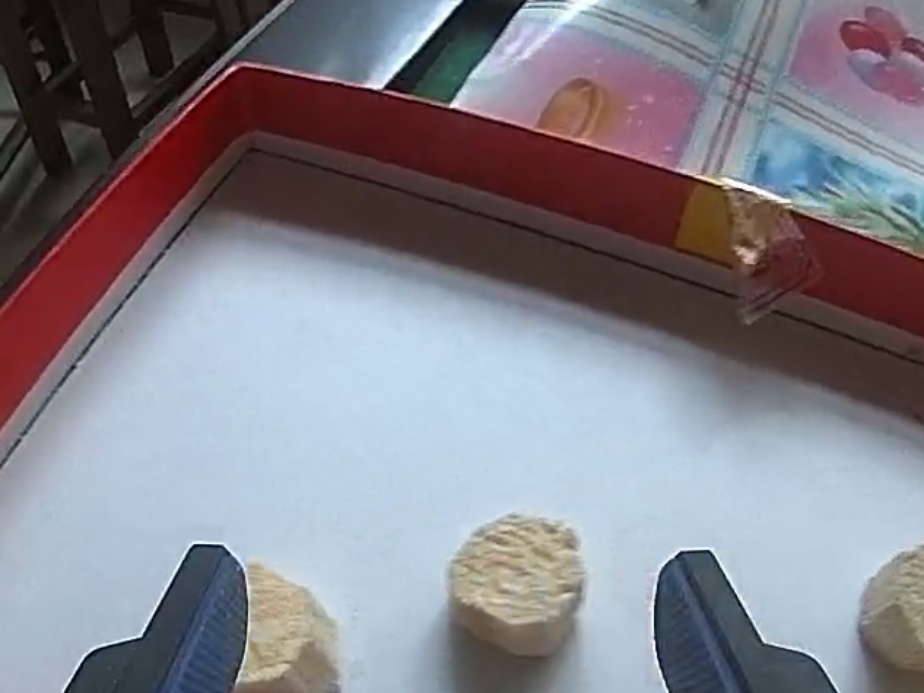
**Question:** How wide does the large round chunk located at x=518, y=578 measure in cm? Digits only.
**Answer:** 2.4

**Question:** Give me the range from the camera to the large round chunk located at x=518, y=578. I need it in cm. Digits only.
**Answer:** 15.3

